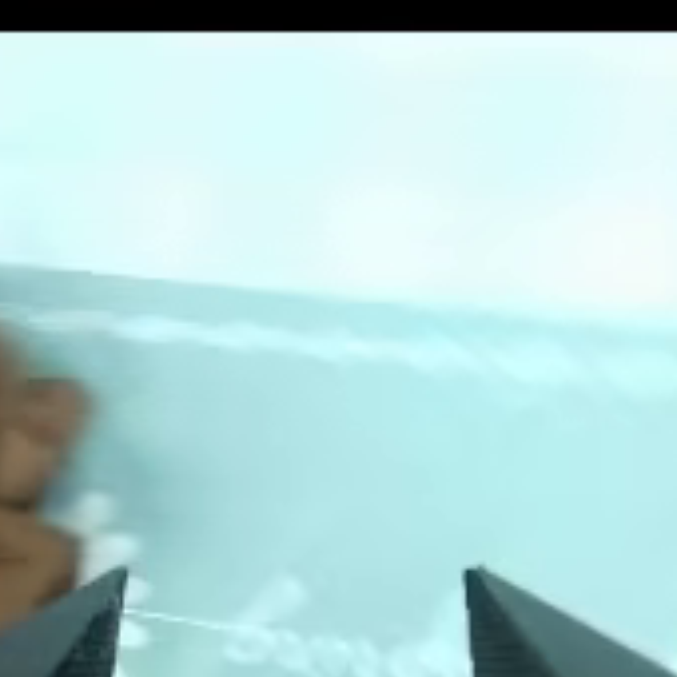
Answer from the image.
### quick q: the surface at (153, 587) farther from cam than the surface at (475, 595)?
yes

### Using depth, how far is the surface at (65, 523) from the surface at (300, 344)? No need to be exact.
Roughly 13cm in a straight line.

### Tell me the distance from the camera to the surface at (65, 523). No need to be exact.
I'd estimate 37cm.

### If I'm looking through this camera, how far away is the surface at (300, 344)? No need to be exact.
About 34cm from the camera.

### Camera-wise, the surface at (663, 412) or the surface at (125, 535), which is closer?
Closer: the surface at (663, 412)

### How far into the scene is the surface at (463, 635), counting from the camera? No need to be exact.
34cm.

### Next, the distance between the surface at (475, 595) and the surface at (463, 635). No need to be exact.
Estimated: 16cm.

